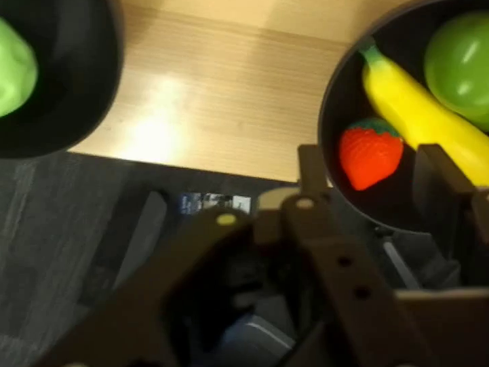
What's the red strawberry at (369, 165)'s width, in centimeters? 4.5 cm
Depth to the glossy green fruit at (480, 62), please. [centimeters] 30.1 cm
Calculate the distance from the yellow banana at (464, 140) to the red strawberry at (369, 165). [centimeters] 6.4 cm
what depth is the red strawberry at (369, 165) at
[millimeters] 338 mm
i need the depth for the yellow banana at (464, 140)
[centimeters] 31.6 cm
